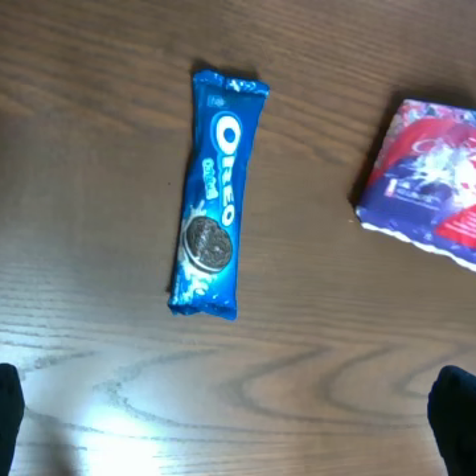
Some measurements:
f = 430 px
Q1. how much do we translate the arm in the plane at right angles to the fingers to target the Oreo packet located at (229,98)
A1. 5 mm right and 22 mm up

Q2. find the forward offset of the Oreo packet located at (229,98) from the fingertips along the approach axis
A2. 286 mm

